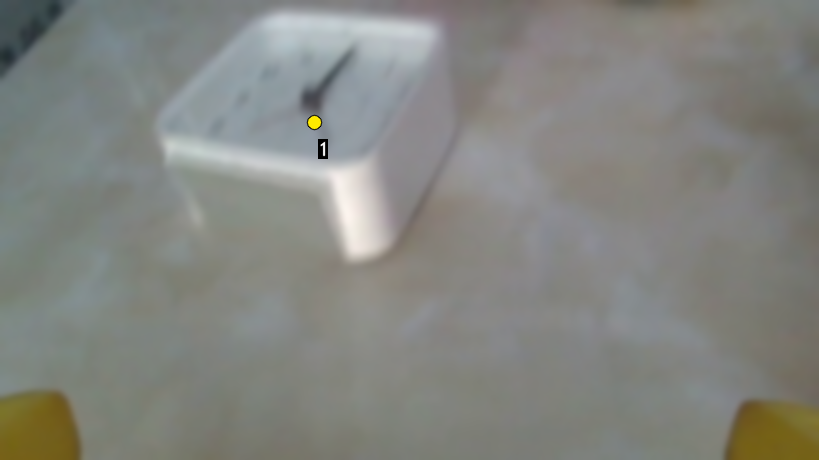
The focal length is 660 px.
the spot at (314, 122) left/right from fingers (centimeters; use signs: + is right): -2.9
